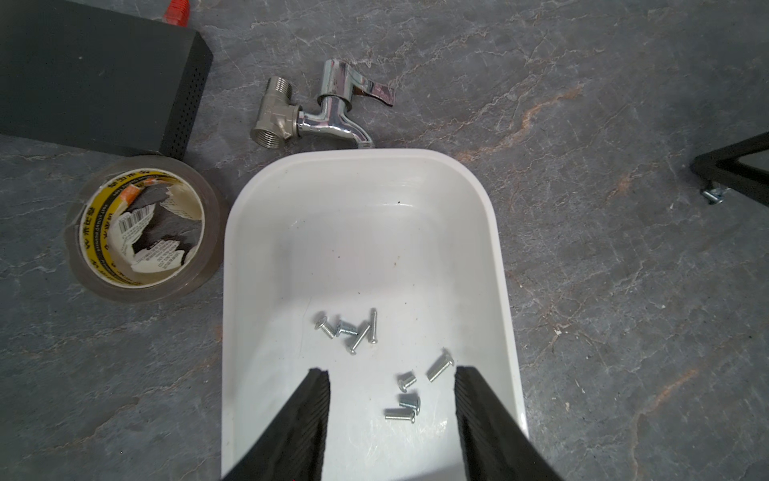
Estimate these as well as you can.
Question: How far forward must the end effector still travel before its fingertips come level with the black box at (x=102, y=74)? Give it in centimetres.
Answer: 16.4 centimetres

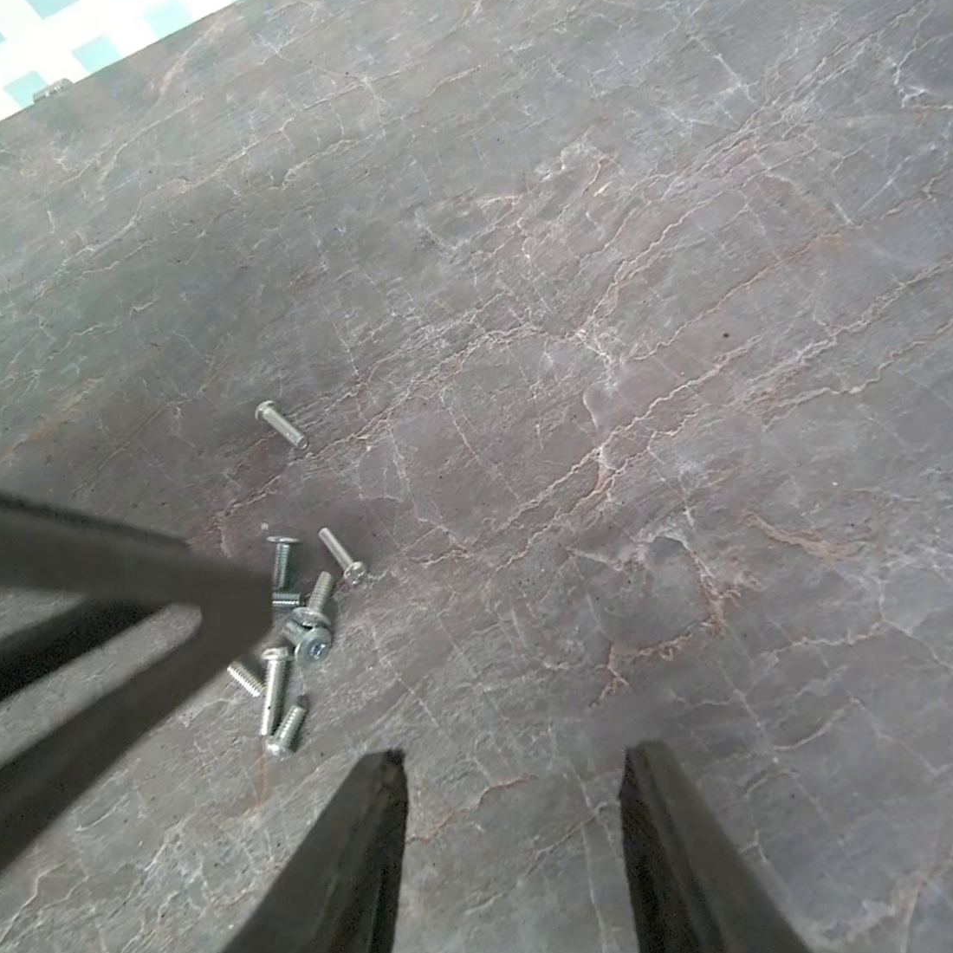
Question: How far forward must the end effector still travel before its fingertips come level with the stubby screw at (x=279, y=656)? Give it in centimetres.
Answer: 7.4 centimetres

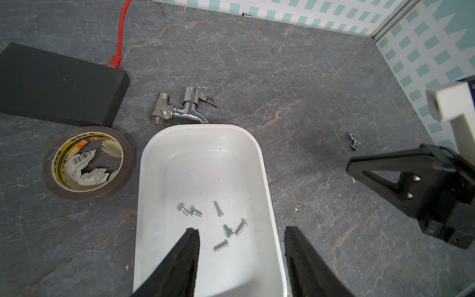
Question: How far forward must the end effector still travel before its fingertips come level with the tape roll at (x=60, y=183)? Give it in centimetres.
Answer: 10.5 centimetres

